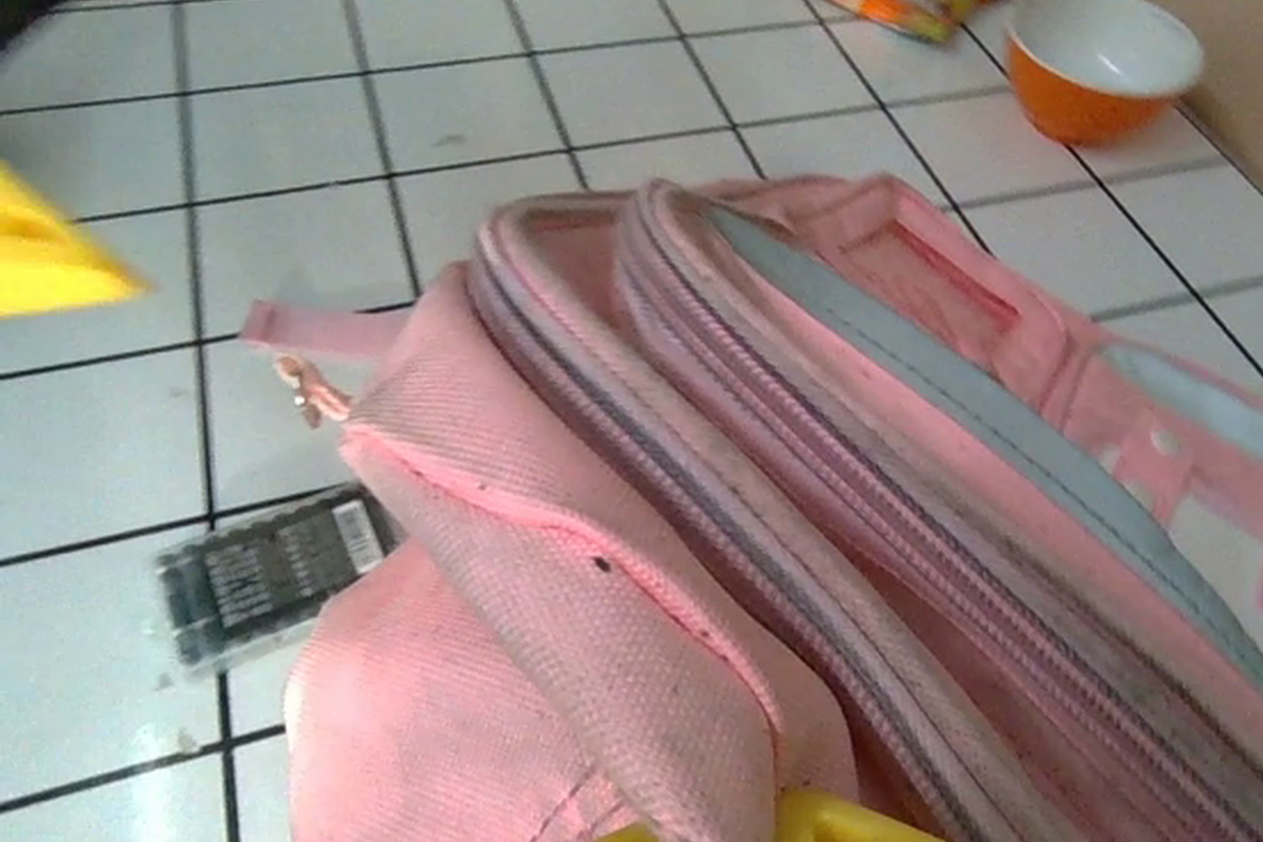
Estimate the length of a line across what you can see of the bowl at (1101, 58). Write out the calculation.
Physical size ≈ 11.1 cm
Edges: (1010, 64), (1202, 64)
Size in the image = 1202 - 1010 = 192 px
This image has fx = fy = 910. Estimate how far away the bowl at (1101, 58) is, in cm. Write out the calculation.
Depth = focal length × physical size / size in the image = 910 × 11.1 / 192 = 52.6 cm
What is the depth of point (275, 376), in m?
0.407
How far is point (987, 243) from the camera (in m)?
0.501
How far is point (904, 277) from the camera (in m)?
0.387
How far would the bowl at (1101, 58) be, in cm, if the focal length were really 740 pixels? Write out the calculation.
Depth = focal length × physical size / size in the image = 740 × 11.1 / 192 = 42.8 cm
